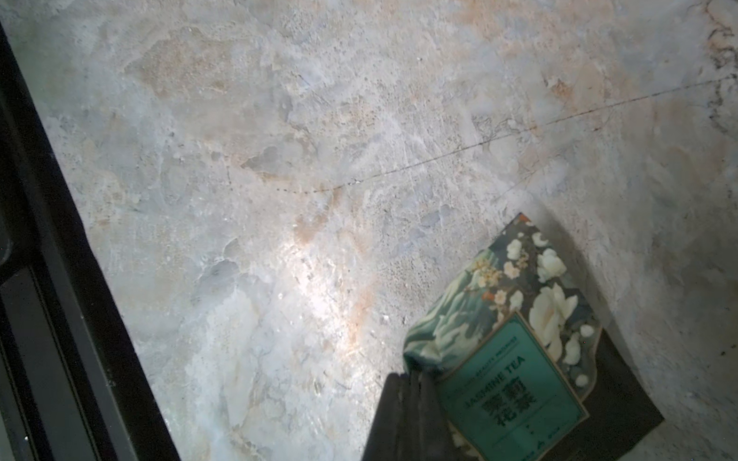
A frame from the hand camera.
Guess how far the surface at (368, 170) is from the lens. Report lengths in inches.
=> 5.4
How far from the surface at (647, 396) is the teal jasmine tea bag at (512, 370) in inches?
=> 2.2
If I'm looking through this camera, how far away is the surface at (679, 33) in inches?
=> 4.2
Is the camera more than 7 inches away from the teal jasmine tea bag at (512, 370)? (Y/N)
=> N.
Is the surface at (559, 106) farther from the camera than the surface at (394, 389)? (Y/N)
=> Y.
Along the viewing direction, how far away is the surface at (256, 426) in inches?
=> 5.6
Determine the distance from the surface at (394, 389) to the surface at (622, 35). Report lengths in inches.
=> 5.9
